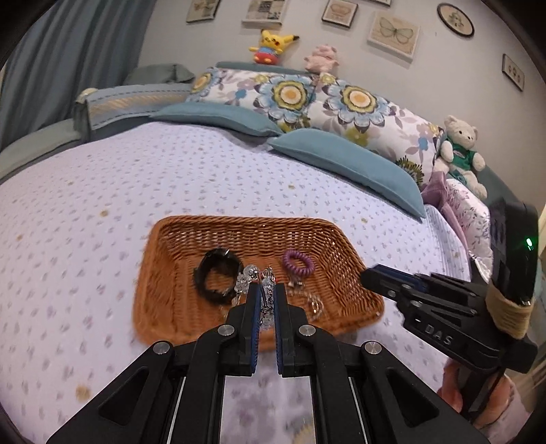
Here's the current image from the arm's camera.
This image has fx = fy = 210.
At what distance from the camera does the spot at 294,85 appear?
82.5 cm
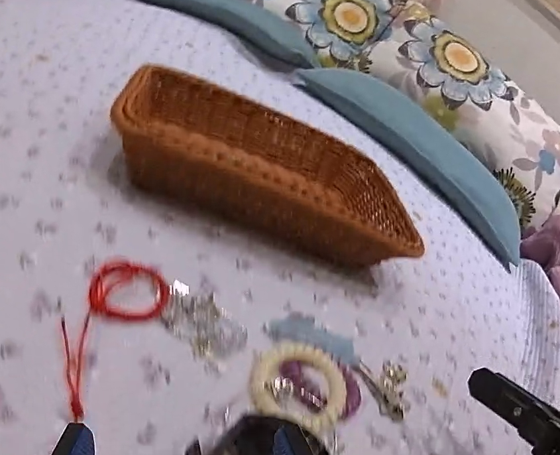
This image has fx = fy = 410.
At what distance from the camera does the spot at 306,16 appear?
107.0 cm
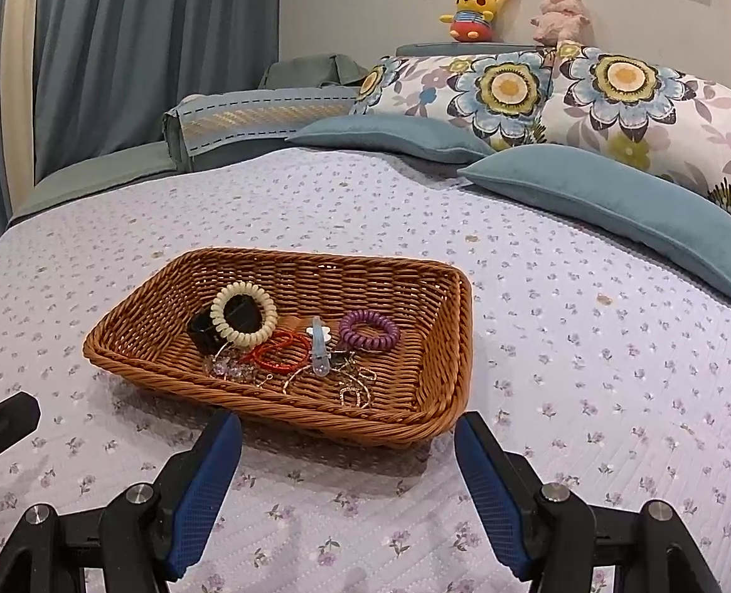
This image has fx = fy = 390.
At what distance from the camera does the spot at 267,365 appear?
27.7 cm
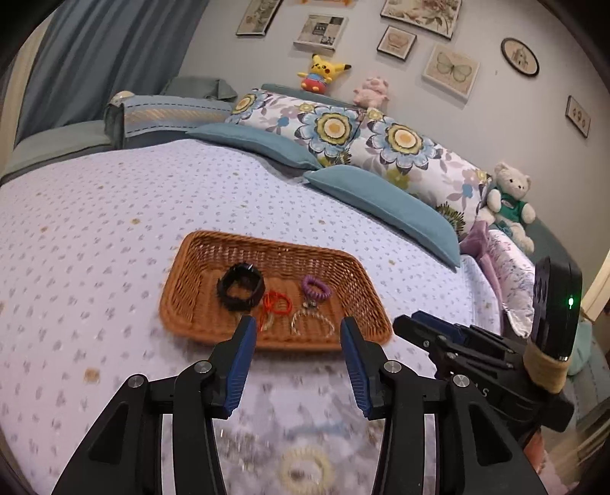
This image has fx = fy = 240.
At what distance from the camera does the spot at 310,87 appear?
106.2 cm
